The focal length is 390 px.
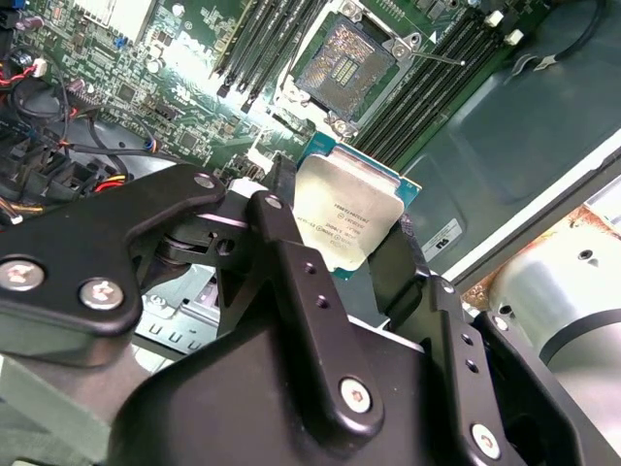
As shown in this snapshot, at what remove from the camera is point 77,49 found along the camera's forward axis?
285mm

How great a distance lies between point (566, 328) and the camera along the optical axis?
333mm

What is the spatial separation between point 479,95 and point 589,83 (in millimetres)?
97

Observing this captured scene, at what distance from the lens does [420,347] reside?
0.10 m

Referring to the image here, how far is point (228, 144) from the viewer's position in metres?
0.33

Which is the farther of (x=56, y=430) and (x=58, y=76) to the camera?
(x=58, y=76)

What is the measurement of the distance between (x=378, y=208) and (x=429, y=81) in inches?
7.52

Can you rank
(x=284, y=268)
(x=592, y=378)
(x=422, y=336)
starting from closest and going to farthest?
1. (x=284, y=268)
2. (x=422, y=336)
3. (x=592, y=378)

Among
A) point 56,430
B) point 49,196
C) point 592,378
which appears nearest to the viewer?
point 56,430

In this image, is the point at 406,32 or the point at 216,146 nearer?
the point at 406,32

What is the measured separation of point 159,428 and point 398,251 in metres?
0.11

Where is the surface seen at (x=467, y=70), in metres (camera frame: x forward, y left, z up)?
(0.284, -0.118, 0.120)

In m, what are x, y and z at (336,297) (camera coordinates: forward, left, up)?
(0.082, -0.006, -0.014)

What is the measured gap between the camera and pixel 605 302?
1.073ft

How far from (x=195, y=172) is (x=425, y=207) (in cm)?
20.6

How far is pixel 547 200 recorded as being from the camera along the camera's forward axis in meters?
0.18

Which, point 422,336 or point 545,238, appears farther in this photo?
point 545,238

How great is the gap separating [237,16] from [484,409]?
284 mm

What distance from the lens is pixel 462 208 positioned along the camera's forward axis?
0.788 feet

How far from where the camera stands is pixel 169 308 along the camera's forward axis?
32.5 cm

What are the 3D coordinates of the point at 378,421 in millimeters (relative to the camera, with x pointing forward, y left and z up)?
(60, -11, -30)

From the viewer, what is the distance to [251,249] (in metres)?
0.11

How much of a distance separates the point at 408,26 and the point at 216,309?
267 mm
